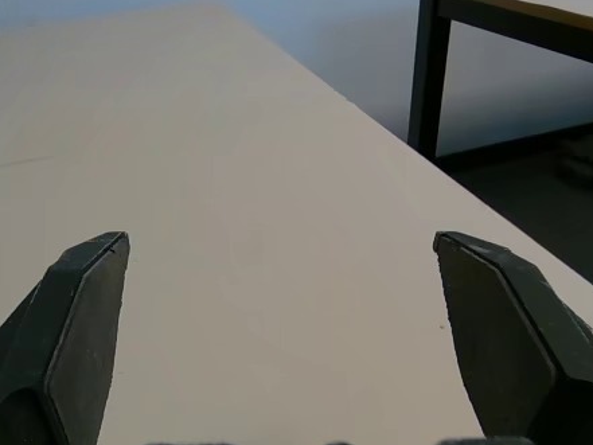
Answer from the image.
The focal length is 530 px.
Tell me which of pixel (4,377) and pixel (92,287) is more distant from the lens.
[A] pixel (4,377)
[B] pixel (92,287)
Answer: B
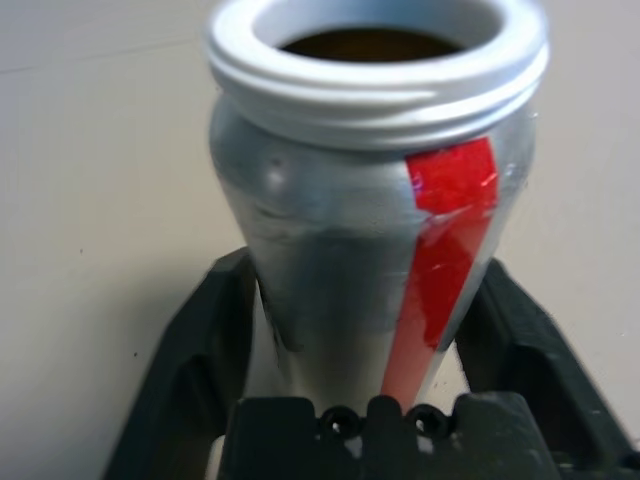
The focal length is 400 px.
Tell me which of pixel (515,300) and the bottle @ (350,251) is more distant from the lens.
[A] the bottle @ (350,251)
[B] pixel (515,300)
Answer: B
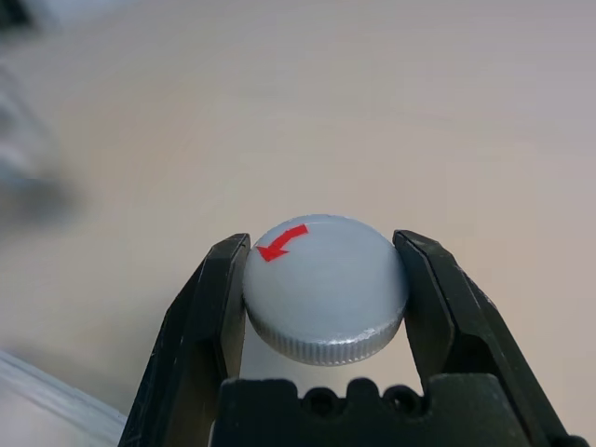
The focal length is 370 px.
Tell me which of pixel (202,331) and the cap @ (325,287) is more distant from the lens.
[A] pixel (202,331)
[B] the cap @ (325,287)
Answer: B
